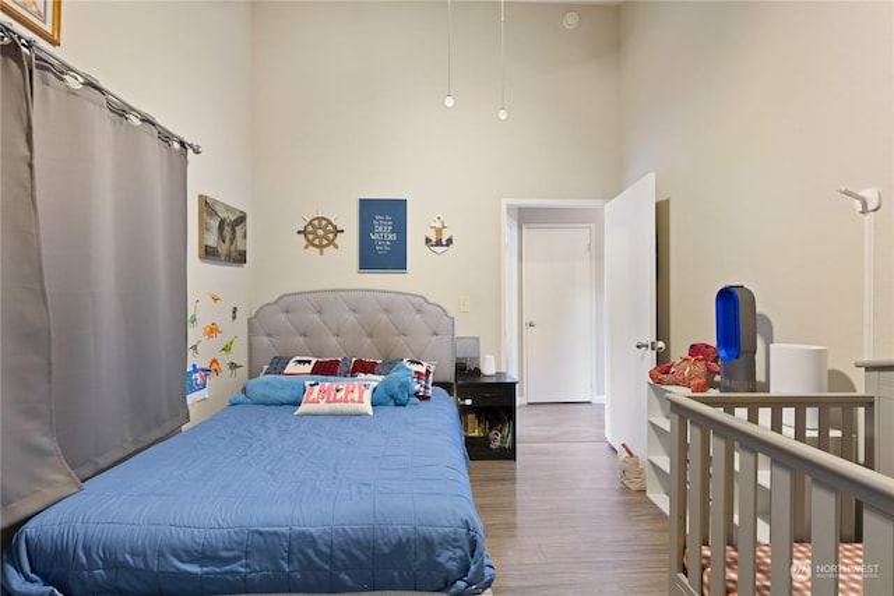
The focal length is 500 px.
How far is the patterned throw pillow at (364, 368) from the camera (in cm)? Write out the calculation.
Opposite edges: (349, 371), (378, 373)
Physical size ≈ 20.6 cm
Apparent size = √((378 − 349)² + (373 − 371)²) = 29 px
Depth = focal length × physical size ÷ apparent size = 500 × 20.6 ÷ 29 = 355.2 cm
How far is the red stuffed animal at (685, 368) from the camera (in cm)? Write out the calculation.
Opposite edges: (654, 383), (715, 347)
Physical size ≈ 36.8 cm
Apparent size = √((715 − 654)² + (383 − 347)²) = 71 px
Depth = focal length × physical size ÷ apparent size = 500 × 36.8 ÷ 71 = 259.2 cm
